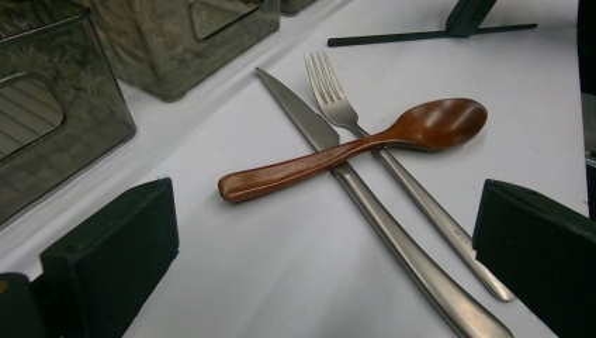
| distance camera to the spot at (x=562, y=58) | 292 mm |
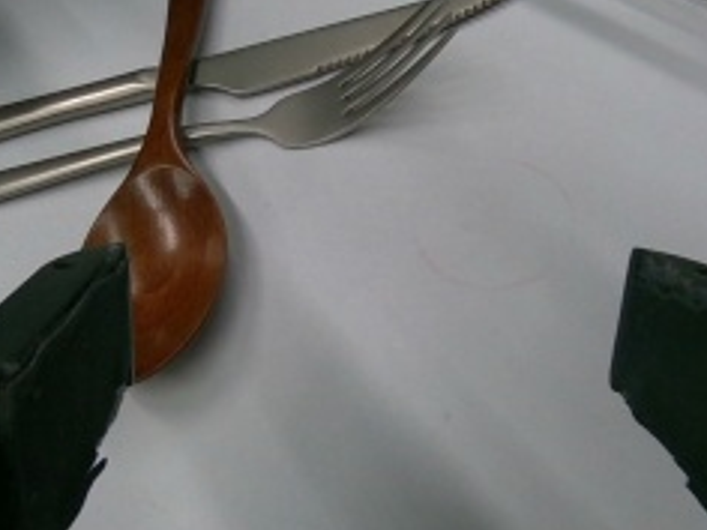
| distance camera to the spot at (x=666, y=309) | 84 mm |
